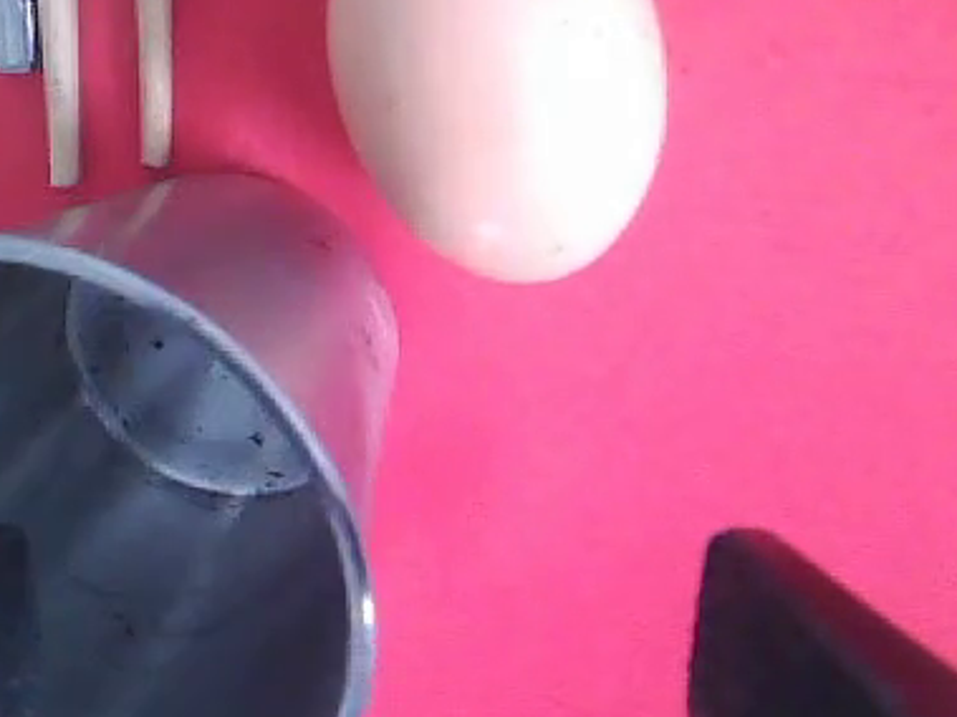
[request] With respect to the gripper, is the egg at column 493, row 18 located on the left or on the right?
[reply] right
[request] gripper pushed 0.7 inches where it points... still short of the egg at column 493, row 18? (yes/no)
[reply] Yes
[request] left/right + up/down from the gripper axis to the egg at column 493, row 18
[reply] Right 0.6 inches; up 2.0 inches
